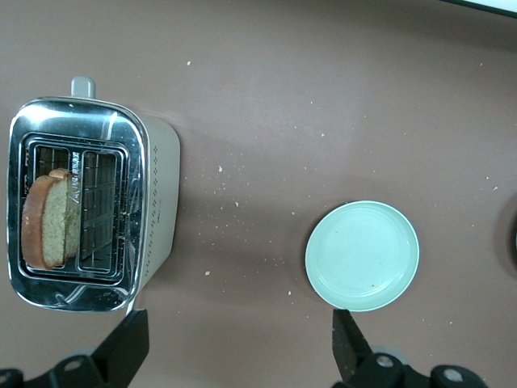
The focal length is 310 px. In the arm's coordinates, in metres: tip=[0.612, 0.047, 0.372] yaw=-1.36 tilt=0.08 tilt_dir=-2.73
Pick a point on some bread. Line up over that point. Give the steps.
Bread: pixel (51, 212)
Going straight down, the gripper lands at: (251, 197)
Error right in the picture ≈ -0.201 m
Error up in the picture ≈ 0.025 m (measured parallel to the ground, though from here the point appears below the landing spot)
Picture right, in the arm's axes = (cos(yaw), sin(yaw)) = (cos(-1.36), sin(-1.36)) = (0.209, -0.978)
Picture up, in the arm's axes = (-sin(yaw), cos(yaw)) = (0.978, 0.209)
Move = error right * picture right + error up * picture up = -0.201 * (0.209, -0.978) + 0.025 * (0.978, 0.209) = (-0.018, 0.202) m
Goal = tip + move = (0.612, 0.047) + (-0.018, 0.202) = (0.594, 0.249) m
Distance to move = sqrt((-0.018)^2 + 0.202^2) = 0.203 m
Lined up before the move (within 0.02 m)? 0.203 >= 0.02, so no
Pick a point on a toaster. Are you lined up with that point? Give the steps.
Toaster: pixel (119, 153)
Going straight down, the gripper lands at: (251, 197)
Error right in the picture ≈ -0.141 m
Error up in the picture ≈ 0.082 m
Picture right, in the arm's axes = (cos(yaw), sin(yaw)) = (cos(-1.36), sin(-1.36)) = (0.209, -0.978)
Picture up, in the arm's axes = (-sin(yaw), cos(yaw)) = (0.978, 0.209)
Move = error right * picture right + error up * picture up = -0.141 * (0.209, -0.978) + 0.082 * (0.978, 0.209) = (0.051, 0.155) m
Goal = tip + move = (0.612, 0.047) + (0.051, 0.155) = (0.663, 0.202) m
Distance to move = sqrt(0.051^2 + 0.155^2) = 0.163 m
Lined up (within 0.02 m)? 0.163 >= 0.02, so no
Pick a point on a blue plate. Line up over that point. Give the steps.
Blue plate: pixel (363, 252)
Going straight down, the gripper lands at: (251, 197)
Error right in the picture ≈ 0.196 m
Error up in the picture ≈ -0.101 m
Picture right, in the arm's axes = (cos(yaw), sin(yaw)) = (cos(-1.36), sin(-1.36)) = (0.209, -0.978)
Picture up, in the arm's axes = (-sin(yaw), cos(yaw)) = (0.978, 0.209)
Move = error right * picture right + error up * picture up = 0.196 * (0.209, -0.978) + (-0.101) * (0.978, 0.209) = (-0.058, -0.213) m
Goal = tip + move = (0.612, 0.047) + (-0.058, -0.213) = (0.554, -0.166) m
Distance to move = sqrt((-0.058)^2 + (-0.213)^2) = 0.221 m
Lined up before the move (within 0.02 m)? 0.221 >= 0.02, so no
